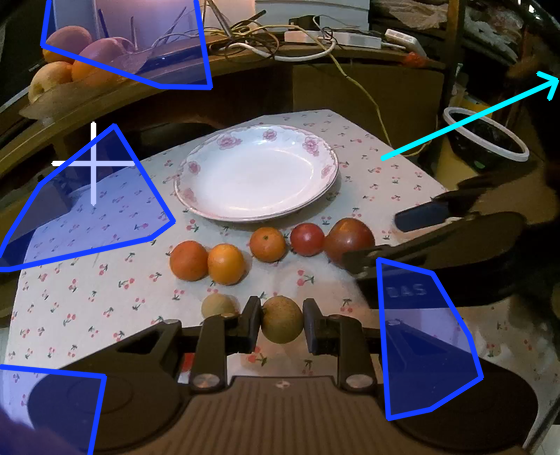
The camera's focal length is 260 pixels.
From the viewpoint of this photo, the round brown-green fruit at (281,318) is 5.5 inches away.
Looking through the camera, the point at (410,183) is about 11.7 inches away.
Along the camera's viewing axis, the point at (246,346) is 4.2 inches out.
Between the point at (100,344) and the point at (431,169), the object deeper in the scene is the point at (431,169).
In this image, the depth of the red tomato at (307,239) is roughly 8.8 inches.
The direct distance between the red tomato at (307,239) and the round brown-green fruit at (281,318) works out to 3.9 inches.
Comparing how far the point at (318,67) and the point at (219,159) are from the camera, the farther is the point at (318,67).
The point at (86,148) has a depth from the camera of 13.6 inches.
